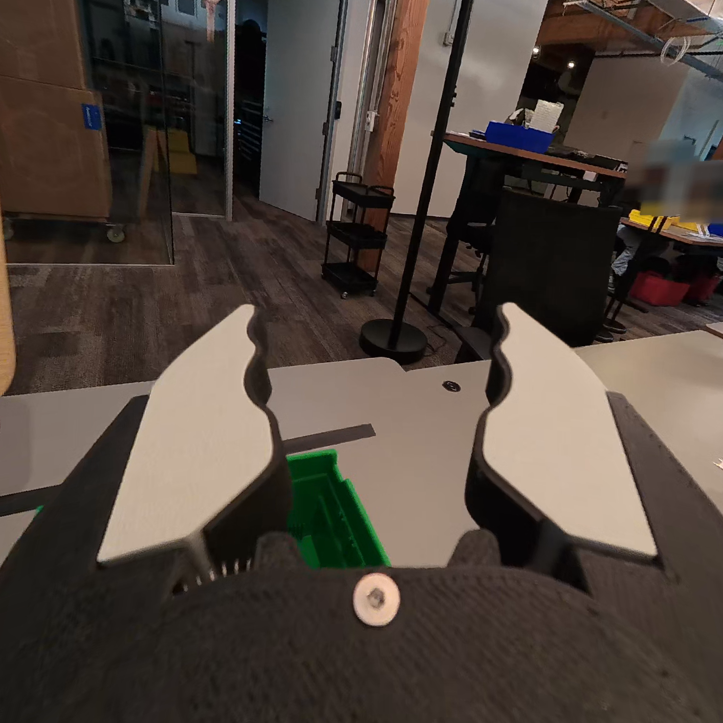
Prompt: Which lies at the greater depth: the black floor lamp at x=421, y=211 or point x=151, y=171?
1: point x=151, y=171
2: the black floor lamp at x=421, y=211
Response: 1

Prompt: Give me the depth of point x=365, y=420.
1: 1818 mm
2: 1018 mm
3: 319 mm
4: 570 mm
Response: 4

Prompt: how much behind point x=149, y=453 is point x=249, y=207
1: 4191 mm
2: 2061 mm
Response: 1

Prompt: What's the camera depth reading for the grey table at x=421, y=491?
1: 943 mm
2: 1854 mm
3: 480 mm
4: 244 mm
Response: 3

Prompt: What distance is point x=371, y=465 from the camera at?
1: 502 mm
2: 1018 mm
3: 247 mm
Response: 1

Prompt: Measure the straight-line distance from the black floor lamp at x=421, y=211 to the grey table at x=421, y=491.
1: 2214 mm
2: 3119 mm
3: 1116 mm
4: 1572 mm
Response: 4

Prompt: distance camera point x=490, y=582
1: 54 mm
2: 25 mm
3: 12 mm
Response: 1

